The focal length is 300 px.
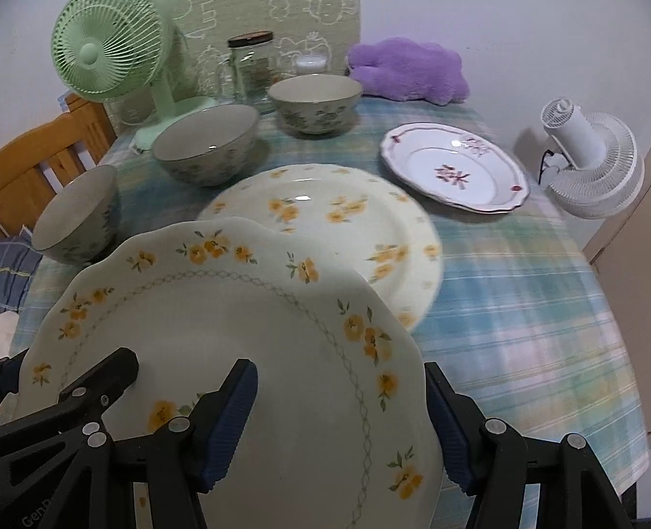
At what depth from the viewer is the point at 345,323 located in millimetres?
119

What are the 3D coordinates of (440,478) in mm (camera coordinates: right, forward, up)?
(36, 71, -67)

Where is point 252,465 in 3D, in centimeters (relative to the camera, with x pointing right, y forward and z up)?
(-3.2, 10.3, -8.5)

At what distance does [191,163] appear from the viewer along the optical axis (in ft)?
0.835

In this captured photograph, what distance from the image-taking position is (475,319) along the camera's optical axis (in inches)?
8.49

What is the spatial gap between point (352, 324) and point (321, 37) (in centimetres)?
56.2

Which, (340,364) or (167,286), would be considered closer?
(340,364)

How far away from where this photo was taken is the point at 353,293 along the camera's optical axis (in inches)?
4.70

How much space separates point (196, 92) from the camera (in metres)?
0.502

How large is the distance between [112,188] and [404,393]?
303 mm

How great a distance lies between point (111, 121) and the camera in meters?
0.499

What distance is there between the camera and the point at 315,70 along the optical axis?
430mm

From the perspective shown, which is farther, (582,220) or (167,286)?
(582,220)

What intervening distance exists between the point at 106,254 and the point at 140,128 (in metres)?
0.302

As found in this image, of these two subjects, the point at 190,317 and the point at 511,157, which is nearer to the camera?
the point at 190,317

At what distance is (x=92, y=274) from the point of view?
13.2 cm

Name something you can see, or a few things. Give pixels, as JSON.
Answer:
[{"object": "white fan", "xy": [589, 161]}]

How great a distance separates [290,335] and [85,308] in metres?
0.121
